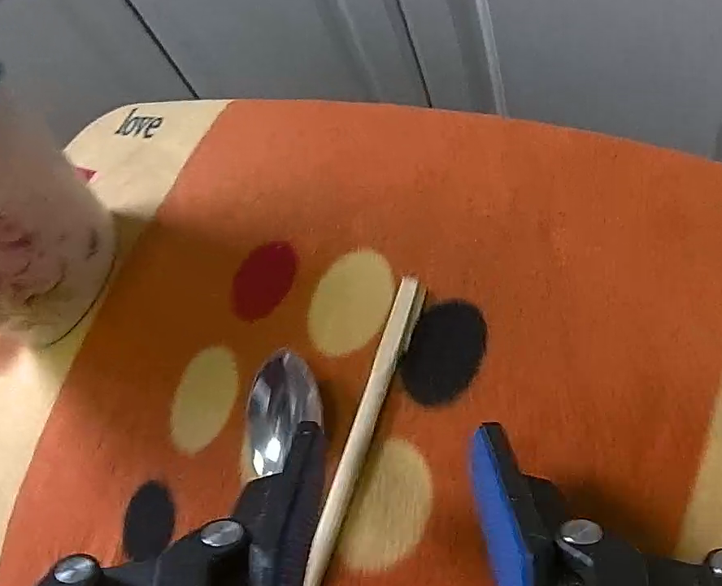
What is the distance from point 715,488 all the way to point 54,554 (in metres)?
0.252

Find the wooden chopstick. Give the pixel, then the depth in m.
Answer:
(359,442), 0.151 m

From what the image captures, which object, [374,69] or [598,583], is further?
[374,69]

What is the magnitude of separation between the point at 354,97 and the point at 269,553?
0.656m

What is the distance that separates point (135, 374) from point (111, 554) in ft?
0.255

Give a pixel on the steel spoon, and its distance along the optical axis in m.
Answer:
(282, 410), 0.151 m

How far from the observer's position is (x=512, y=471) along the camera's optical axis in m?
0.098

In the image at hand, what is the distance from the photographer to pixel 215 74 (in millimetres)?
735

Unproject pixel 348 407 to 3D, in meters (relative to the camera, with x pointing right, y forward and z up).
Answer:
(-0.004, 0.161, -0.037)

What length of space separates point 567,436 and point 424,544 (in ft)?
0.172

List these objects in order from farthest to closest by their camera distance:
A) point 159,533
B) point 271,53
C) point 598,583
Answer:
1. point 271,53
2. point 159,533
3. point 598,583

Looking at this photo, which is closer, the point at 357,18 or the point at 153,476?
the point at 153,476

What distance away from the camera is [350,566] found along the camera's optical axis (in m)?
0.135

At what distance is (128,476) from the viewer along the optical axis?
6.92 inches

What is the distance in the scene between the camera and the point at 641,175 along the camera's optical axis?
6.48 inches

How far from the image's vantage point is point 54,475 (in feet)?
0.620

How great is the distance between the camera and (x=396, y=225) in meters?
0.190

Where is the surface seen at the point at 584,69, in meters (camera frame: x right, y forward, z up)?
(0.220, 0.431, 0.227)

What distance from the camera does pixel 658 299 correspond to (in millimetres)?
142
